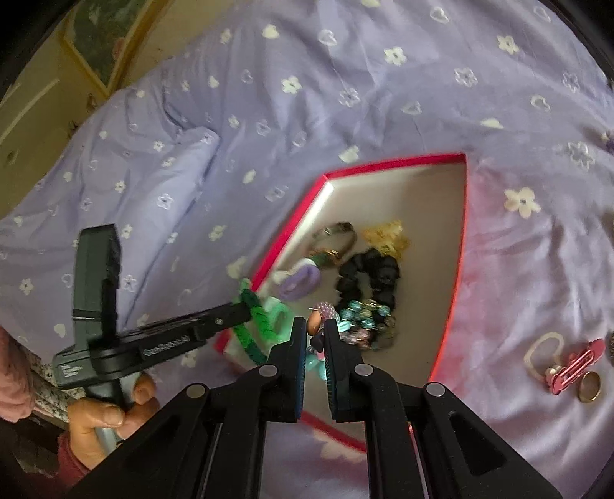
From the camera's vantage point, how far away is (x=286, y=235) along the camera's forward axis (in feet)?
0.988

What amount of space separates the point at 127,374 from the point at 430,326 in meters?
0.204

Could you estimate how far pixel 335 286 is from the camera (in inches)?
8.30

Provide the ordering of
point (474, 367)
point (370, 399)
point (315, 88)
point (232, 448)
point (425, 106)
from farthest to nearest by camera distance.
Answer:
1. point (315, 88)
2. point (425, 106)
3. point (474, 367)
4. point (370, 399)
5. point (232, 448)

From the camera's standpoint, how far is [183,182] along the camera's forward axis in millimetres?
590

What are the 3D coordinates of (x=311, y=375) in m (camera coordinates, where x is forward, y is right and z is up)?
(0.187, -0.001, -0.096)

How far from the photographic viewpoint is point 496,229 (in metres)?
0.165

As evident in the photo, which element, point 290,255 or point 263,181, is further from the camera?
point 263,181

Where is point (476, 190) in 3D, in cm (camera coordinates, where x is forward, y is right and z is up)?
(19.8, 17.5, 7.7)

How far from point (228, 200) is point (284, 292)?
344 millimetres

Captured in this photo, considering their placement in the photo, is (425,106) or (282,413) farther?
(425,106)

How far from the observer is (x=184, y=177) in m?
0.590

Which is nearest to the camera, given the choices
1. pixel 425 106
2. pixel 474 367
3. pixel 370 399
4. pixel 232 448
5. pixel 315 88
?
pixel 232 448

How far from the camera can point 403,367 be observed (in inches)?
5.79

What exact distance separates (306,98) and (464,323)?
0.514 m

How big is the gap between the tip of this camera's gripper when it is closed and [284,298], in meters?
0.130

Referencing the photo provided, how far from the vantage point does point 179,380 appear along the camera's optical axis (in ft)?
0.862

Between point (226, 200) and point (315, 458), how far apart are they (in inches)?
20.35

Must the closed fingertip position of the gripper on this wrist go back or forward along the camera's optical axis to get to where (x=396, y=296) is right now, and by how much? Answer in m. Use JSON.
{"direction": "forward", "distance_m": 0.059}

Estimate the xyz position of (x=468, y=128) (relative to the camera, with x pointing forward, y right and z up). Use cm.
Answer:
(23.4, 21.7, 18.6)

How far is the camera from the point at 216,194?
0.565 meters

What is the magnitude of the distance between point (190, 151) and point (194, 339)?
680mm

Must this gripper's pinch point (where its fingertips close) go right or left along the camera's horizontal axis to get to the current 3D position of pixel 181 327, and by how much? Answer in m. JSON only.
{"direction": "left", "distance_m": 0.086}

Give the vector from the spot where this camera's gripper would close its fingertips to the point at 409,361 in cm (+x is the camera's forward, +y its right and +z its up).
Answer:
(1.8, 6.8, -3.3)

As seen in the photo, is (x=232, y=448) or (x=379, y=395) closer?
(x=232, y=448)

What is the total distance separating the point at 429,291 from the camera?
0.172 m

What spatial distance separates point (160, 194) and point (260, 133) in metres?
0.329
